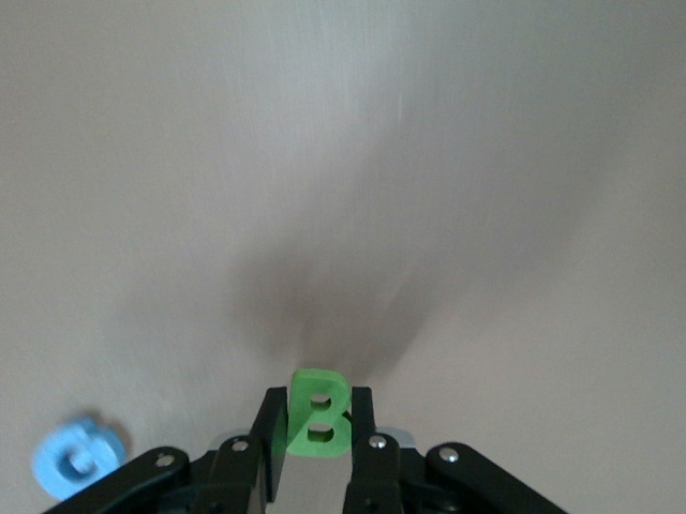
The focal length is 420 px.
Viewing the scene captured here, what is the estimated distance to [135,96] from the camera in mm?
161

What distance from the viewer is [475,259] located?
0.599 feet

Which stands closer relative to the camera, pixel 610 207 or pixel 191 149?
pixel 191 149

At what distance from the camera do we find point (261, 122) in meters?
0.17

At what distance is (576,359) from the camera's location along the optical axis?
193 mm

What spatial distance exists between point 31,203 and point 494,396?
0.21 meters

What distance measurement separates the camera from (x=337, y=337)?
18.0cm

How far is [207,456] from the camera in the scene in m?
0.12

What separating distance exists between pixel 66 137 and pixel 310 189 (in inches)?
3.81

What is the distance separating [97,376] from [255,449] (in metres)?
0.10

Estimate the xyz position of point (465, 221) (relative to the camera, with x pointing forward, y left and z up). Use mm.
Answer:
(180, -52, 16)

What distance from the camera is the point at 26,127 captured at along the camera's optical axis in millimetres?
159

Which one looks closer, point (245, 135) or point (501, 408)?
point (245, 135)

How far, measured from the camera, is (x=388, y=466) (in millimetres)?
106

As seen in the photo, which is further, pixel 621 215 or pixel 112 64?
pixel 621 215

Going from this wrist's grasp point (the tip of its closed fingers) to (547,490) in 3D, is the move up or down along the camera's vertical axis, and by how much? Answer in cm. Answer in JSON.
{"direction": "down", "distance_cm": 5.4}

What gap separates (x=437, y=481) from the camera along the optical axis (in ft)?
0.34

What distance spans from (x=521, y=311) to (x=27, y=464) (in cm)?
22.3

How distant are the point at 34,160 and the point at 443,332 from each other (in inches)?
7.14

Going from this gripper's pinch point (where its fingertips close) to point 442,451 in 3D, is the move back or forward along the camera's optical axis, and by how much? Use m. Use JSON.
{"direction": "back", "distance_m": 0.054}

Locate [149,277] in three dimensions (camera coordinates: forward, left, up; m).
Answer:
(0.169, 0.080, -0.008)

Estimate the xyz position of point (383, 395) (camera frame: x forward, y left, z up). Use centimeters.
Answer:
(18.5, -1.7, -6.1)

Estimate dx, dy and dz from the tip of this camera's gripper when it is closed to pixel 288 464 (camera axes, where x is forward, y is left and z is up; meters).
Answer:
(0.021, 0.014, -0.032)

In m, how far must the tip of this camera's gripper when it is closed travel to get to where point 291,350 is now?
0.03

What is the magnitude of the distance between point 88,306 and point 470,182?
0.549 ft
